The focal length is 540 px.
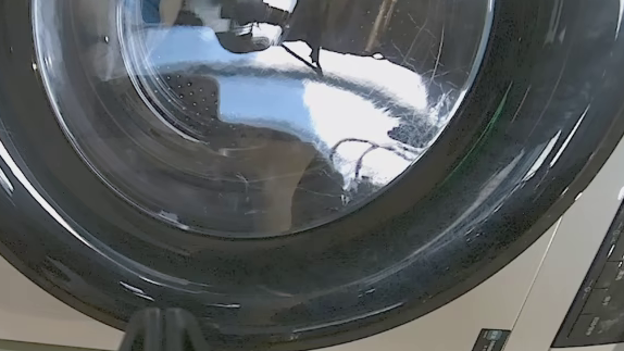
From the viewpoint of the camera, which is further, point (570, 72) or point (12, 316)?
point (12, 316)

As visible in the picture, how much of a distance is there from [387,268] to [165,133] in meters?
0.199

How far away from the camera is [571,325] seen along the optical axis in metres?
0.495

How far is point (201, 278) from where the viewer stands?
0.422 m

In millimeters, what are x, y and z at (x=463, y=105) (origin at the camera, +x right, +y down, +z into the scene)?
(99, -46, 413)

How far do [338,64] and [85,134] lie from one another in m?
0.195

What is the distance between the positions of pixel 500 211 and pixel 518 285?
9.2 centimetres

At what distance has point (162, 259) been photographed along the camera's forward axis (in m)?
0.416

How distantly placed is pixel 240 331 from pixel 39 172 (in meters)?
0.206

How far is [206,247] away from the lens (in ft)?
1.404

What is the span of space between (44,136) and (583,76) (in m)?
0.355

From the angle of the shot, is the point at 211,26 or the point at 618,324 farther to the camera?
the point at 618,324

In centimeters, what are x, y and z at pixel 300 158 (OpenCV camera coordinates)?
(-1.0, -1.2, 42.1)

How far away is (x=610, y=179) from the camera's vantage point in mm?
437

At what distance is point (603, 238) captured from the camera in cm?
45.9

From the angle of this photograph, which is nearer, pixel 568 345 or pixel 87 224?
pixel 87 224

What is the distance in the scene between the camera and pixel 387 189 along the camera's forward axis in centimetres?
43.5

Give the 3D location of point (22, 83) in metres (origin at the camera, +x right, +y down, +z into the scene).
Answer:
(-0.210, -0.071, 0.364)

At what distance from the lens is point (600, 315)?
494 millimetres

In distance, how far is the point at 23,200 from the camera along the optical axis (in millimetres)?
370

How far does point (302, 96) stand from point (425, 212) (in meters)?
0.126
